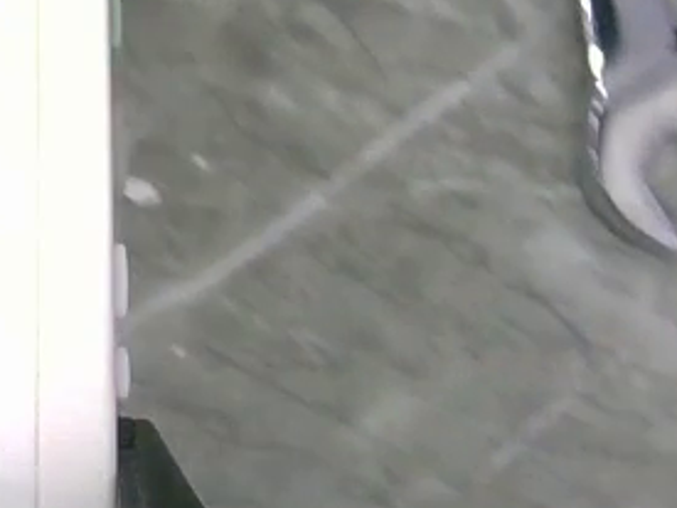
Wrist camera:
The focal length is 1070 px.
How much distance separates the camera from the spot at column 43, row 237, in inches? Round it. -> It's roughly 5 inches from the lens.
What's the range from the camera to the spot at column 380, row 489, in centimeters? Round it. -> Approximately 26 centimeters.
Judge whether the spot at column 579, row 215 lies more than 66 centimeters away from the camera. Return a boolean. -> False
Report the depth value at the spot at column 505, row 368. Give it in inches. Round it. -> That's 11 inches.
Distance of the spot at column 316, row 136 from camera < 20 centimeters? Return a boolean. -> False
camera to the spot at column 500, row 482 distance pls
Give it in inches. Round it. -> Depth: 11 inches.
